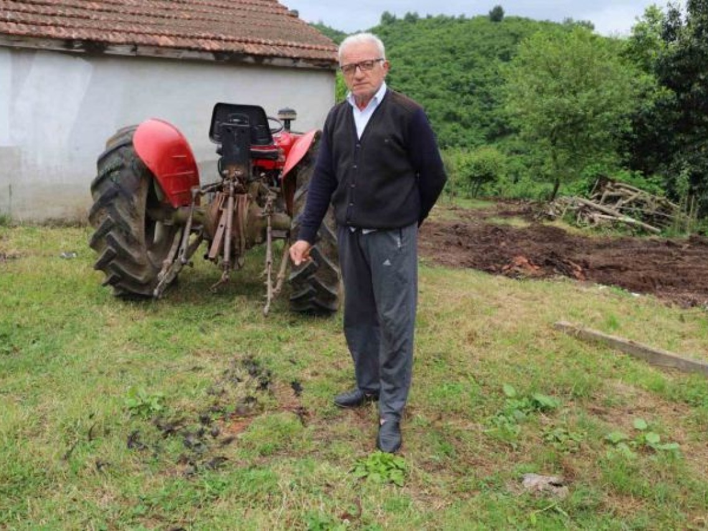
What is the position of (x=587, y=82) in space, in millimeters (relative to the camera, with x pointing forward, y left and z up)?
(15197, -5658, 4437)

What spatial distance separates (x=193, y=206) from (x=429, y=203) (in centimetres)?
224

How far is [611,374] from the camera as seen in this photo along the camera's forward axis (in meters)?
4.06

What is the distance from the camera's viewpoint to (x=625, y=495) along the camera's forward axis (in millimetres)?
2729

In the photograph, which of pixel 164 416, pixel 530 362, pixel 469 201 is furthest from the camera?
pixel 469 201

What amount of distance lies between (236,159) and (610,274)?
5.03m

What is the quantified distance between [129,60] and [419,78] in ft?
80.1

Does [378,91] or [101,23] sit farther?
[101,23]

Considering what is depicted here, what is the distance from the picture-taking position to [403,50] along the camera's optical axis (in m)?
34.4

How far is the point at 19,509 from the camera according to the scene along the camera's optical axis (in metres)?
2.41

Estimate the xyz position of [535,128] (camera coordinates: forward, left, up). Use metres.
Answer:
(15.48, -4.48, 3.39)

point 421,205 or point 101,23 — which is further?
point 101,23

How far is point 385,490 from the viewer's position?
8.70 feet

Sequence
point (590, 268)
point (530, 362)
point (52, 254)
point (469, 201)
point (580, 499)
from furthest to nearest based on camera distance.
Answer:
point (469, 201) → point (590, 268) → point (52, 254) → point (530, 362) → point (580, 499)

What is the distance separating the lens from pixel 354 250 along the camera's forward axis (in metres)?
3.05

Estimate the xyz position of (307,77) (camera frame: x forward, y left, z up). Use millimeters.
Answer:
(9479, 700, 2854)

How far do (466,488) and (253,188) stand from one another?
2908 mm

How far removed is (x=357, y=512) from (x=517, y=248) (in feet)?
23.1

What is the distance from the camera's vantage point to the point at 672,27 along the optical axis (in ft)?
52.3

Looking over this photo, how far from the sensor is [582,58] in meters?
15.4

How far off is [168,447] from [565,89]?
578 inches

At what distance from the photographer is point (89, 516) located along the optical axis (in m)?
2.40

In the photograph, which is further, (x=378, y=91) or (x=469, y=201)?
(x=469, y=201)
